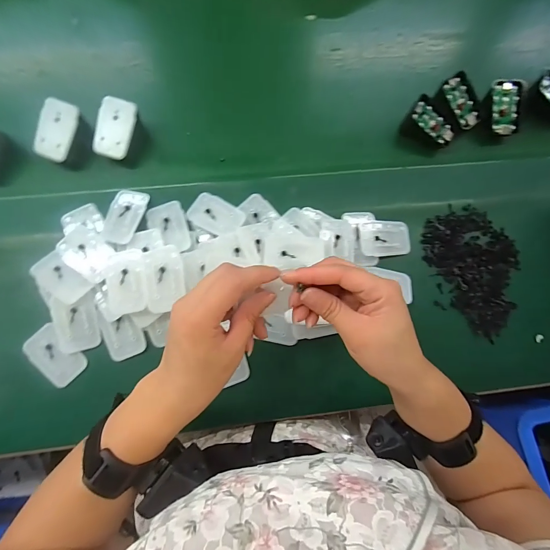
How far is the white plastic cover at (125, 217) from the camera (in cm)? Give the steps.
Endpoints: (136, 191), (110, 243)
Physical size: about 7.1 cm
Apparent size = sqrt((136 - 110)^2 + (243 - 191)^2) = 58 px
Focal length: about 320 px
Distance from the camera = focal length * physical size / apparent size = 320 * 7.1 / 58 = 39.2 cm
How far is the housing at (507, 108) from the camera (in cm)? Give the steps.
Endpoints: (510, 79), (499, 135)
Physical size: about 7.8 cm
Apparent size = sqrt((510 - 499)^2 + (135 - 79)^2) = 57 px
Distance from the camera = focal length * physical size / apparent size = 320 * 7.8 / 57 = 43.8 cm
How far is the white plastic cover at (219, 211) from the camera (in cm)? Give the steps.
Endpoints: (195, 200), (241, 226)
Physical size: about 6.7 cm
Apparent size = sqrt((241 - 195)^2 + (226 - 200)^2) = 53 px
Distance from the camera = focal length * physical size / apparent size = 320 * 6.7 / 53 = 40.5 cm
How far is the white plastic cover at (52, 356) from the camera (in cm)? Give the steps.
Endpoints: (33, 334), (76, 377)
Physical size: about 7.1 cm
Apparent size = sqrt((76 - 33)^2 + (377 - 334)^2) = 61 px
Distance from the camera = focal length * physical size / apparent size = 320 * 7.1 / 61 = 37.2 cm
